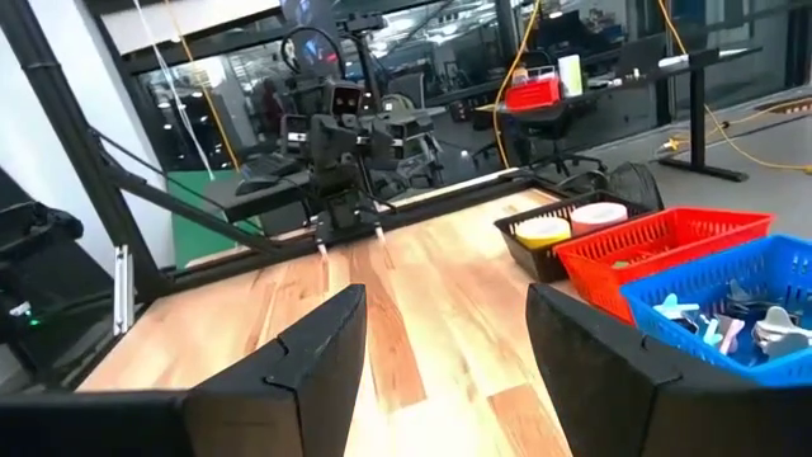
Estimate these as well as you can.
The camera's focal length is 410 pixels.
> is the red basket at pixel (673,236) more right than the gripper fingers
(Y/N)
Y.
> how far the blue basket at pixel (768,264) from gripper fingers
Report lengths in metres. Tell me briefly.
0.370 m from the fingertips.
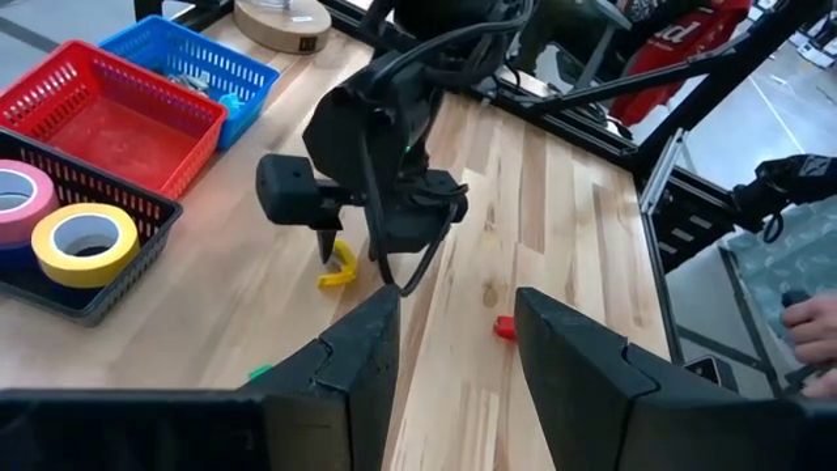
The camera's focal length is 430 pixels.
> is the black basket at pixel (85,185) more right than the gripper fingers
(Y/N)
N.
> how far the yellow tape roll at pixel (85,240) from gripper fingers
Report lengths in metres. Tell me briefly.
0.334 m from the fingertips.
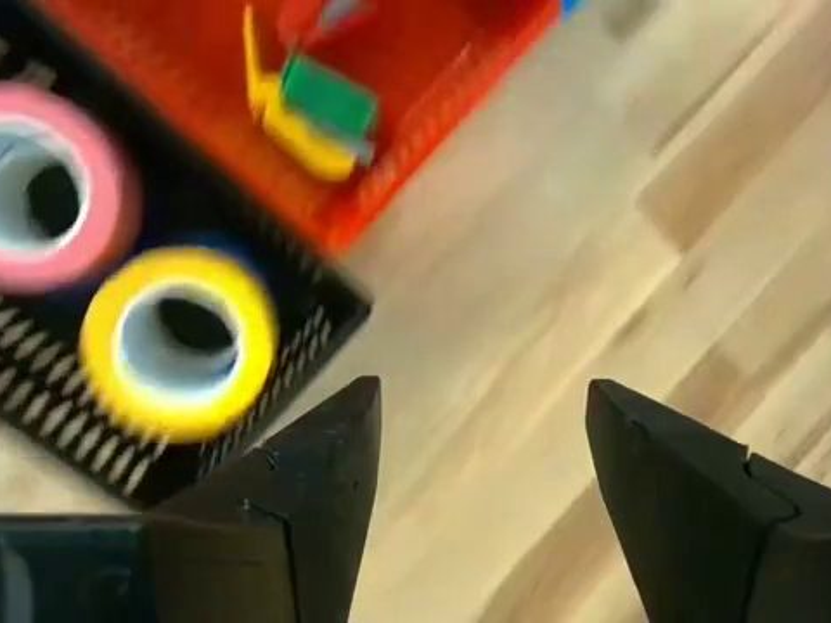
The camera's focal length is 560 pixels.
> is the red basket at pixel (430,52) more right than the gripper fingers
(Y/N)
N.
